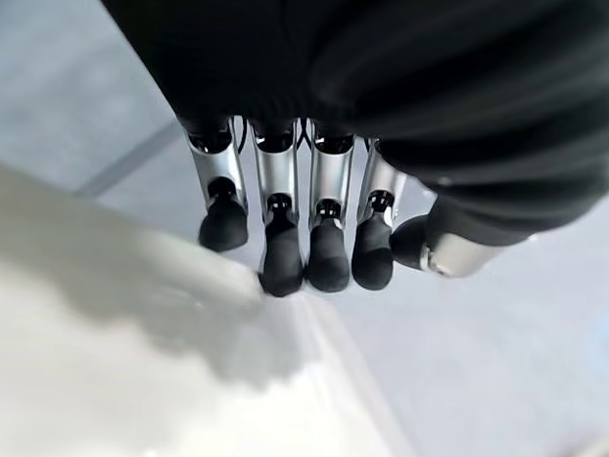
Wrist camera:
depth at pixel 222,272 ... 0.098 m.
pixel 402,109 range from camera ... 0.053 m.
pixel 447,203 depth from viewpoint ... 0.090 m.
pixel 197,302 distance to camera ... 0.081 m.
pixel 151,296 depth (from camera) ... 0.070 m.
farther object (pixel 264,315 | pixel 35,194) ... Pixel 264,315.
Distance (pixel 402,109, pixel 35,194) ... 0.078 m.
